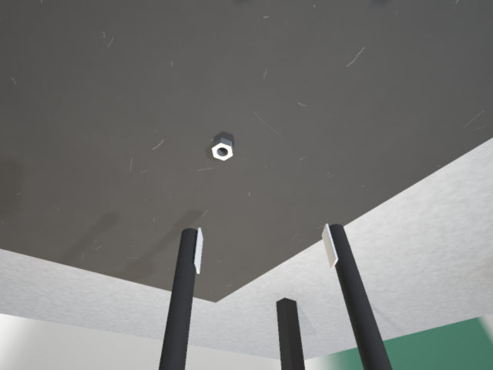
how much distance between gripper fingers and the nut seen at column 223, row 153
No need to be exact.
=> 11 centimeters
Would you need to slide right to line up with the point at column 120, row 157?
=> no
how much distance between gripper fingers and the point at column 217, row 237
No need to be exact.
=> 20 centimeters
